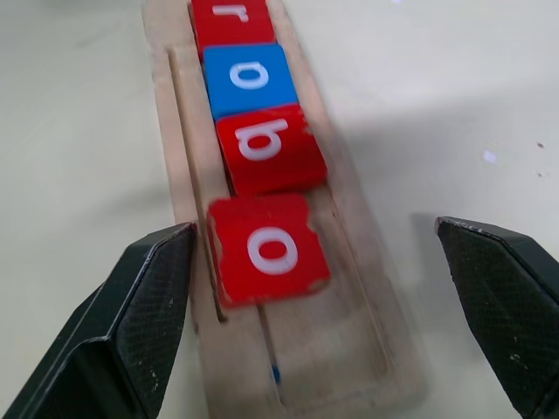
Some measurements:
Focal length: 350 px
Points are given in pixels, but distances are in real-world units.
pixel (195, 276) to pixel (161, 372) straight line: 3 cm
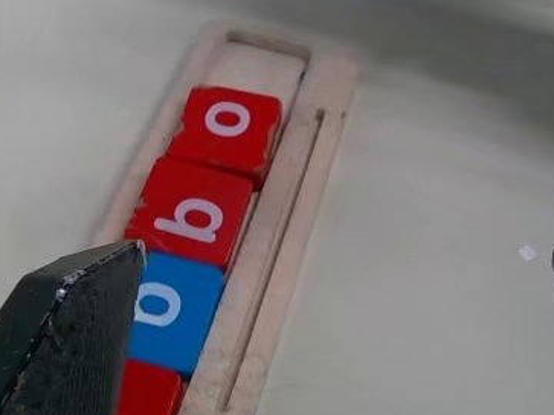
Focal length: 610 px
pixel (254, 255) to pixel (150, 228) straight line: 3 cm
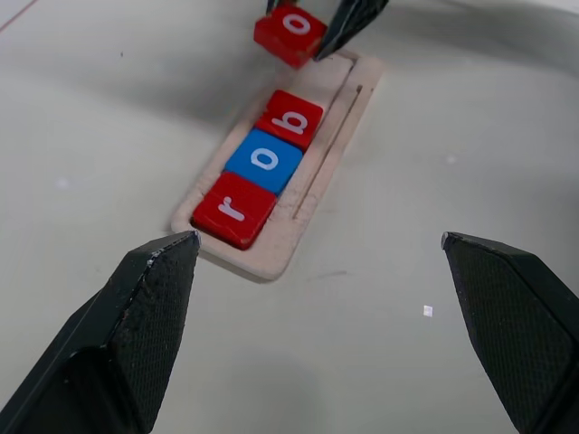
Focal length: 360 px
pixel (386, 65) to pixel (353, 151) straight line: 7 cm
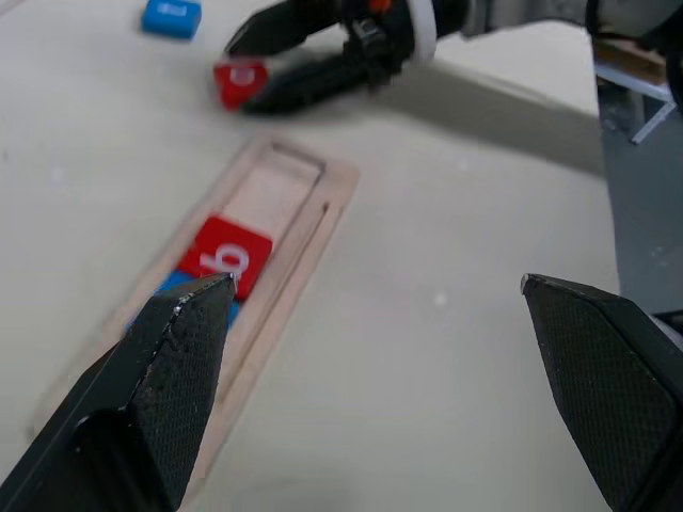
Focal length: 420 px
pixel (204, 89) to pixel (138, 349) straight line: 21 cm
